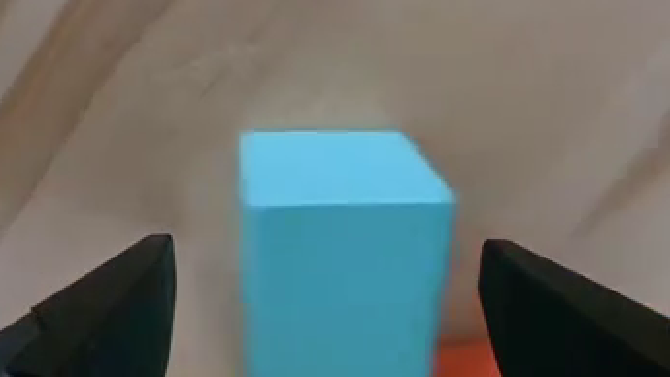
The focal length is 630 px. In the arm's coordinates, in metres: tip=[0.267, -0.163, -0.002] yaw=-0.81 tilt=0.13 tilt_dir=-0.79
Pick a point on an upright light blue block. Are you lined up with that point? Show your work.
Upright light blue block: at (342, 300)
Where the gripper would land: (347, 271)
Gap right in the picture ≈ -0.006 m
Gap up in the picture ≈ 0.007 m, after correcting for the viewing angle (in raw pixels, the point is below the landing spot)
Picture right, in the arm's axes = (cos(yaw), sin(yaw)) = (cos(-0.81), sin(-0.81)) = (0.689, -0.724)
Picture up, in the arm's axes = (-sin(yaw), cos(yaw)) = (0.724, 0.689)
Move = gap right * picture right + gap up * picture up = -0.006 * (0.689, -0.724) + 0.007 * (0.724, 0.689) = (0.001, 0.009) m
Goal = tip + move = (0.267, -0.163) + (0.001, 0.009) = (0.268, -0.154) m
Length of the move = sqrt(0.001^2 + 0.009^2) = 0.009 m
Lined up (within 0.02 m)? 0.009 < 0.02, so yes
